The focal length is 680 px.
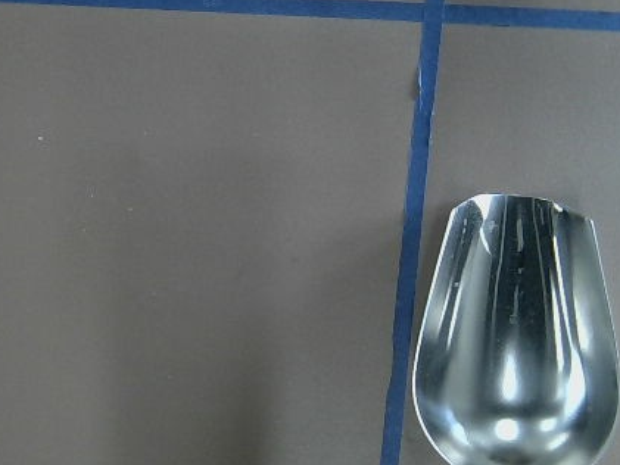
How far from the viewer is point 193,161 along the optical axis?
383mm

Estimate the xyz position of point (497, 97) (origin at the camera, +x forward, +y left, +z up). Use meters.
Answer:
(0.377, -0.099, 0.072)

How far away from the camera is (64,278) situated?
384 mm

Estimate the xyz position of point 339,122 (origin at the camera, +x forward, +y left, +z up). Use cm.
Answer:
(38.0, -1.6, 6.0)

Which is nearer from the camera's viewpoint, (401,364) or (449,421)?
(449,421)

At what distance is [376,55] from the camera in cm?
38.0

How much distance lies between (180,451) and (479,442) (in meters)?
0.164

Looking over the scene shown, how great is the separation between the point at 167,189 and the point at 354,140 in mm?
108

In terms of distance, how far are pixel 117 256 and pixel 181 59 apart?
0.117m

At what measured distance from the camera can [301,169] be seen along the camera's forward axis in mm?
380

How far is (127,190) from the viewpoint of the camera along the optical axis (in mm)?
384

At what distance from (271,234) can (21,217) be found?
0.146 m

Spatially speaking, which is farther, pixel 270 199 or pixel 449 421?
pixel 270 199

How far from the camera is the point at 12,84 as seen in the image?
15.26 inches

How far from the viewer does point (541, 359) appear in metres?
0.349

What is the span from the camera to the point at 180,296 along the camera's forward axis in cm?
38.1

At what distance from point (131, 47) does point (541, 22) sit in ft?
0.730

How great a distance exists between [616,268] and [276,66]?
0.213m

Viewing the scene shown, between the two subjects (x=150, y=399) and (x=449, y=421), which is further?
(x=150, y=399)

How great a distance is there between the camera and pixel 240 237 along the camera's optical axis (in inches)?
14.99

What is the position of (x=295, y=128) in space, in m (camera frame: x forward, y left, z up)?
(0.381, 0.008, 0.057)
